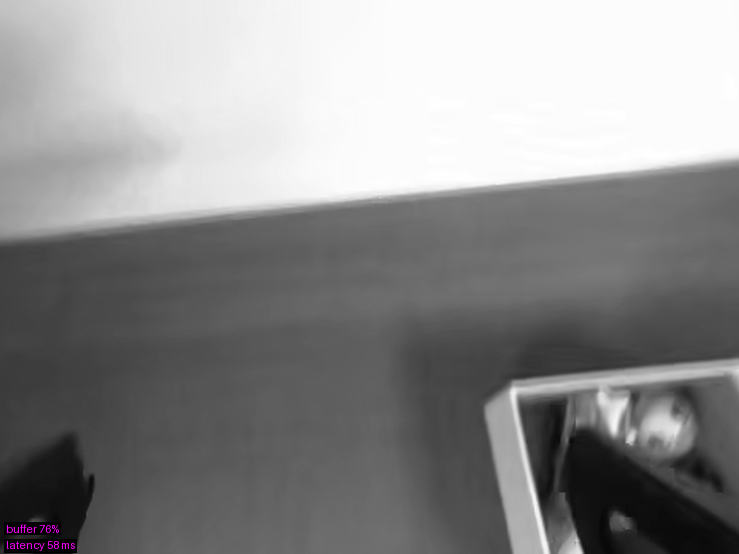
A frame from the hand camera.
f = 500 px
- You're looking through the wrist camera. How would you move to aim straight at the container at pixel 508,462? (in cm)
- Right: 15.0 cm, down: 25.2 cm
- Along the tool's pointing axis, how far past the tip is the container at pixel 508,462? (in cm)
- 23.7 cm
